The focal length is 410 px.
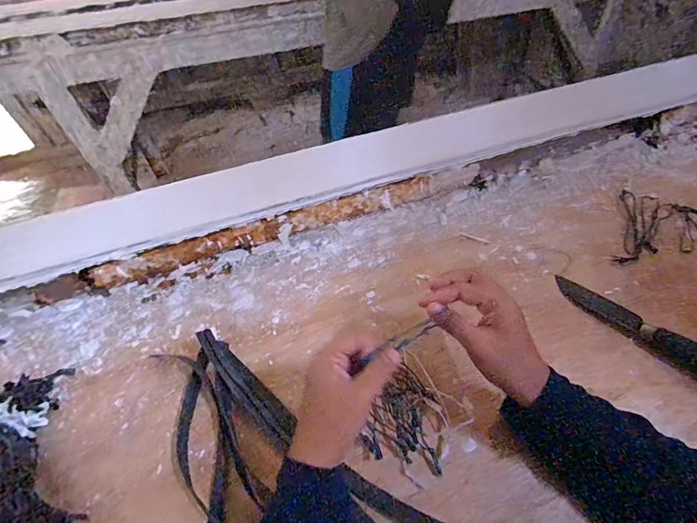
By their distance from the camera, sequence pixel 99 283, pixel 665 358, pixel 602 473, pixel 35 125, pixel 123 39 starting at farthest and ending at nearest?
pixel 35 125 → pixel 123 39 → pixel 99 283 → pixel 665 358 → pixel 602 473

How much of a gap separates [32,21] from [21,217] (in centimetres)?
100.8

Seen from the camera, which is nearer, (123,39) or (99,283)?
(99,283)

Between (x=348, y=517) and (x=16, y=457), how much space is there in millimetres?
313

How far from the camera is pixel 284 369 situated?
1.520ft

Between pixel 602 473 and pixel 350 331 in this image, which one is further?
pixel 350 331

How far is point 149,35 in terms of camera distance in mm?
1141

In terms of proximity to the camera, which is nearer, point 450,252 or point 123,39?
point 450,252

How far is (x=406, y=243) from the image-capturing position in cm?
56.7

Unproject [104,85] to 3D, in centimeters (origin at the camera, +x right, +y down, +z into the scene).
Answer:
(-68.1, -49.3, 120.7)

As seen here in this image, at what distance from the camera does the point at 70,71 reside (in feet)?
3.79

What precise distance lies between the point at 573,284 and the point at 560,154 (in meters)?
0.26

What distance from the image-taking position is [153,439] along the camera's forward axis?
1.397ft

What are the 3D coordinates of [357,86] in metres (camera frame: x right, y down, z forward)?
(0.026, -0.474, 1.107)

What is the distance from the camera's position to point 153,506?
0.39 meters

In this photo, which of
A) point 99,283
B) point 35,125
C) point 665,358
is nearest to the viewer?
point 665,358

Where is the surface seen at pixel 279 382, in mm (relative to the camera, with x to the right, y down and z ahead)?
(-74, 132, 453)

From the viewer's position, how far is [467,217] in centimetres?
58.2

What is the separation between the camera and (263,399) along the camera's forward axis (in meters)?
0.44

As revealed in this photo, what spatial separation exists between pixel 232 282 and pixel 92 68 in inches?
38.72

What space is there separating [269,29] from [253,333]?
103.9 cm

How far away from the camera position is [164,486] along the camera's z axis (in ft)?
1.30

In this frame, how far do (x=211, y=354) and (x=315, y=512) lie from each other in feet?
0.64
